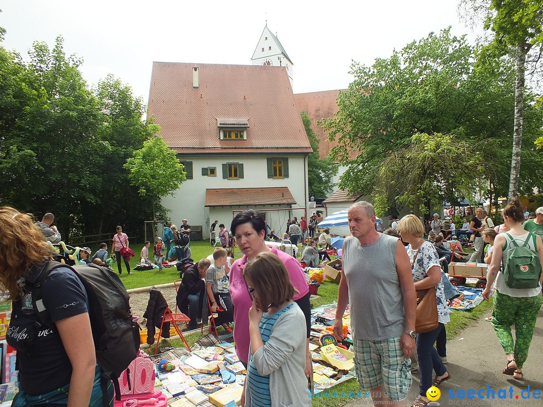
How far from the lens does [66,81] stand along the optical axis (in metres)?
19.4

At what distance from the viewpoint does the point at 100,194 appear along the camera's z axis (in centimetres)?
2247

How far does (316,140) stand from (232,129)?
17634mm

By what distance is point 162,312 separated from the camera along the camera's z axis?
5.39 meters

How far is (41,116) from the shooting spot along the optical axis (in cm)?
1772

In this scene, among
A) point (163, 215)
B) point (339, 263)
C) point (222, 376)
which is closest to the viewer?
point (222, 376)

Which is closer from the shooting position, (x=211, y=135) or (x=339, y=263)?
(x=339, y=263)

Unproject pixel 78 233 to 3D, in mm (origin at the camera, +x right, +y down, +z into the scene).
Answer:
(-13074, 2062, 23391)

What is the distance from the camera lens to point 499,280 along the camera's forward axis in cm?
402

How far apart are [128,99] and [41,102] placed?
22.6 feet

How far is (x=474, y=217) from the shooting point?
42.3 feet

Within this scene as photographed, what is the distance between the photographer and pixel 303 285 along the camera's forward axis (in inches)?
102

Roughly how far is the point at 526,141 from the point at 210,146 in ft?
69.1

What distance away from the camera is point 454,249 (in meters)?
12.8

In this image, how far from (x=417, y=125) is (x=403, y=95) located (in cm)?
203

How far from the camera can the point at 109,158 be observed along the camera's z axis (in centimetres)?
2242

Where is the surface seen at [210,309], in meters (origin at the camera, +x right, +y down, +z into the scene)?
(-1.08, 1.89, 6.15)

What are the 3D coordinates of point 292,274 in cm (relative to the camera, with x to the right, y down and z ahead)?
(16, 52, 254)

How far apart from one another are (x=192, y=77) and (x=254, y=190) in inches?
515

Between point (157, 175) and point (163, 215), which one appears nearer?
point (157, 175)

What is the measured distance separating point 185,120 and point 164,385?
89.4 ft

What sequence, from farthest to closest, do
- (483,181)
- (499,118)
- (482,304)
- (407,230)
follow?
(499,118)
(483,181)
(482,304)
(407,230)

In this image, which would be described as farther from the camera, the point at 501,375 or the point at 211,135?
the point at 211,135
